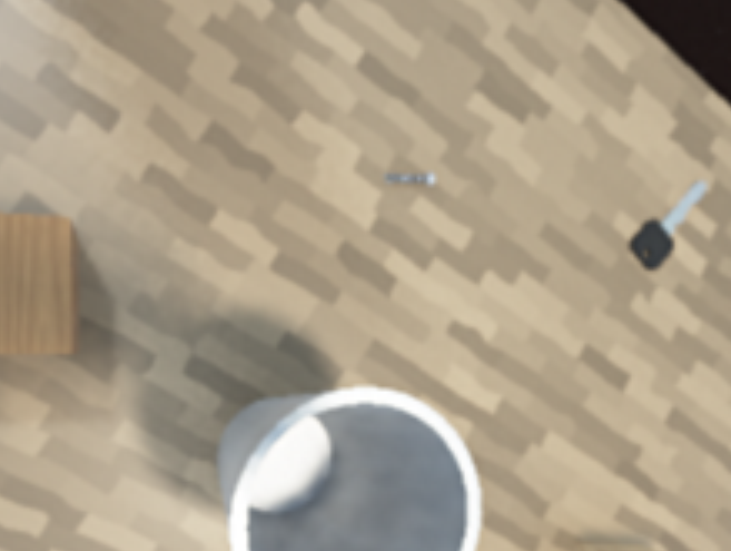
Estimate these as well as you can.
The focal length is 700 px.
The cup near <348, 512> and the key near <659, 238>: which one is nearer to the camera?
The cup
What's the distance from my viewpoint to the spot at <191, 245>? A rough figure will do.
About 0.25 m
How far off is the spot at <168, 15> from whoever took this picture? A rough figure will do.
About 0.26 m
